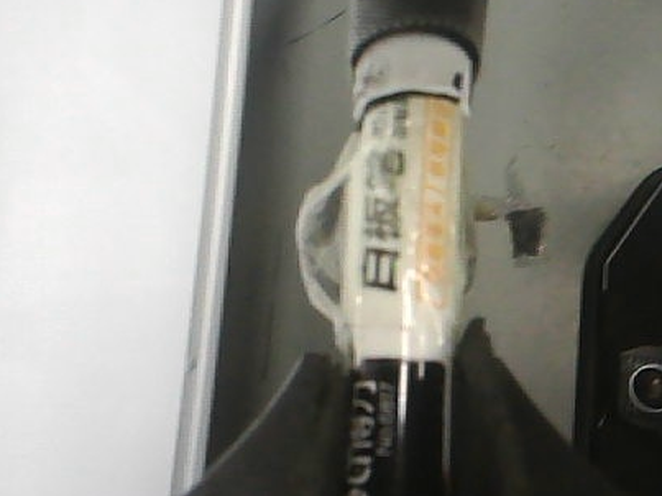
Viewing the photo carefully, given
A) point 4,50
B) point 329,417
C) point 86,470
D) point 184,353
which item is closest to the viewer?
point 329,417

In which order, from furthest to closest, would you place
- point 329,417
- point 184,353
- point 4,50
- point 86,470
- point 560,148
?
point 560,148
point 184,353
point 86,470
point 4,50
point 329,417

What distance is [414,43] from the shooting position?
12.3 centimetres

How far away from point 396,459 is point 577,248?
38.47 inches

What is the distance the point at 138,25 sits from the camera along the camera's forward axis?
1.287ft

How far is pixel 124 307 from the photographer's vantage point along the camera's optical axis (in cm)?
38.5

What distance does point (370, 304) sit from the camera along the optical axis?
4.57 inches

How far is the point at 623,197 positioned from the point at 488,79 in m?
0.243

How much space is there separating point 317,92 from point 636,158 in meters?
0.444

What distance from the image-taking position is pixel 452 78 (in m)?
0.123

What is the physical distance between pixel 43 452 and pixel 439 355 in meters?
0.287

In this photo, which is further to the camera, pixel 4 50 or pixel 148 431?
pixel 148 431

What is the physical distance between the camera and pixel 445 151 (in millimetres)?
121

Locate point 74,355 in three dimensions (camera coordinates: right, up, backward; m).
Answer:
(-0.111, -0.047, -0.367)

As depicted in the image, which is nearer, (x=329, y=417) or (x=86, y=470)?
(x=329, y=417)

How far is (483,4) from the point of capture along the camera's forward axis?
12.8cm

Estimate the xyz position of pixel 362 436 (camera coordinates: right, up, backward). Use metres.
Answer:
(0.004, -0.026, -0.111)

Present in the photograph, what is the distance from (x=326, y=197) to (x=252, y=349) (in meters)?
0.991

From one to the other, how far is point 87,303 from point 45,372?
34mm

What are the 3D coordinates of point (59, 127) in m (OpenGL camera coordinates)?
(-0.117, 0.053, -0.363)

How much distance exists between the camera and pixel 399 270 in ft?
0.380

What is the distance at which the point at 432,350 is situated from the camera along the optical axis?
0.114 m

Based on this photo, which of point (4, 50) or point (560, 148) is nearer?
point (4, 50)
